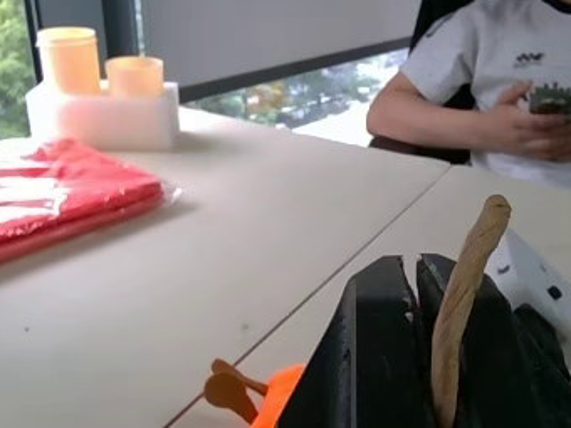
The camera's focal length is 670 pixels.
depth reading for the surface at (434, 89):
103.5 centimeters.
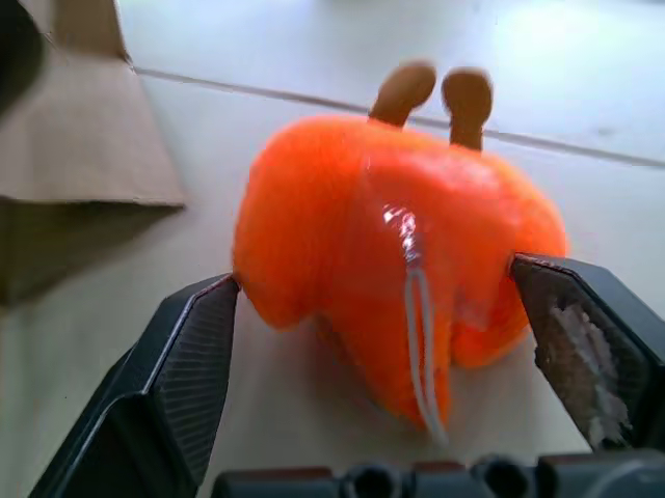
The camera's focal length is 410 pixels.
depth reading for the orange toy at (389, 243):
9.1 centimeters.
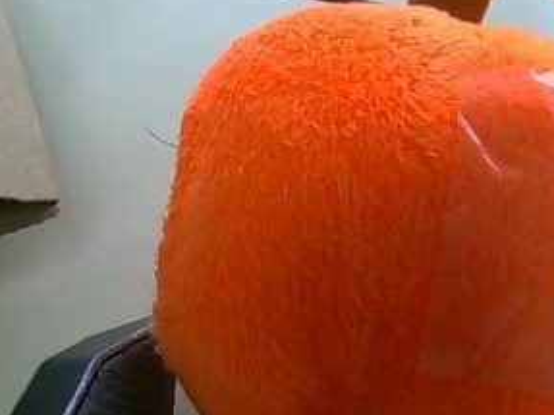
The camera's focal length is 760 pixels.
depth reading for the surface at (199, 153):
8.9 centimeters.
